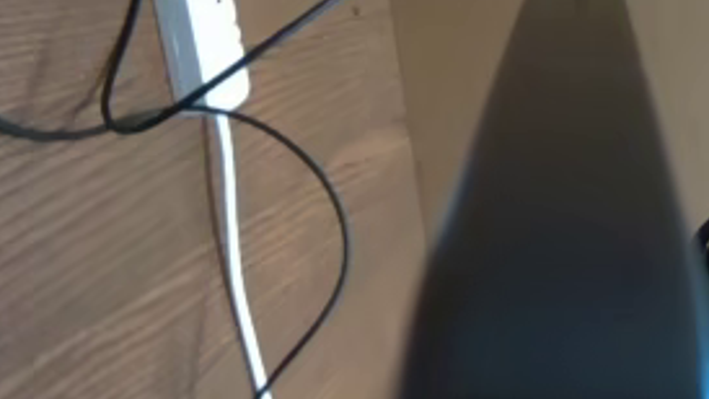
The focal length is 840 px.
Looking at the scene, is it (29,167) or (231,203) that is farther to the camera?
(231,203)

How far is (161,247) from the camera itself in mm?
552

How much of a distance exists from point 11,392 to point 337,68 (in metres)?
0.454

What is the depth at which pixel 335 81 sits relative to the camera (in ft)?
2.650

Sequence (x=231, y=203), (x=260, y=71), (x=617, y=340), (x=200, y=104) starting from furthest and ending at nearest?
(x=260, y=71) → (x=231, y=203) → (x=200, y=104) → (x=617, y=340)

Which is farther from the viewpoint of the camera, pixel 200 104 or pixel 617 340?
pixel 200 104

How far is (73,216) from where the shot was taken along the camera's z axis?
48.3 centimetres

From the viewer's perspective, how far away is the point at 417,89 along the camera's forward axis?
3.265 ft

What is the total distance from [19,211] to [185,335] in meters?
0.155

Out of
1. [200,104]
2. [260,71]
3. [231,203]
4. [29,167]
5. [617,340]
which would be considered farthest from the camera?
[260,71]

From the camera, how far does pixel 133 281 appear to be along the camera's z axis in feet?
1.722

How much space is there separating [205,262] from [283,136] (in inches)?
5.88

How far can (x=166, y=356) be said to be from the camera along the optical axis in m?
0.550

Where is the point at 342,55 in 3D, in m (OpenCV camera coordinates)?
(-0.009, -0.140, 0.832)

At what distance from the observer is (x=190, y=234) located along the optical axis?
0.578 metres

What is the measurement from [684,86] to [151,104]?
606 mm

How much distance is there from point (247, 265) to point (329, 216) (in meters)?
0.146

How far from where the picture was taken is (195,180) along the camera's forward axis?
587 millimetres

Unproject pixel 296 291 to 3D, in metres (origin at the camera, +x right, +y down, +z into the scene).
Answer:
(-0.043, 0.073, 0.710)

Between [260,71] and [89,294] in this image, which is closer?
[89,294]

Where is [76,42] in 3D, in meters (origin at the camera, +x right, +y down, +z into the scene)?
(-0.147, -0.086, 0.490)

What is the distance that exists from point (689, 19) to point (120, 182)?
63.9cm

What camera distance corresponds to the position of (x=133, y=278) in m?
0.525
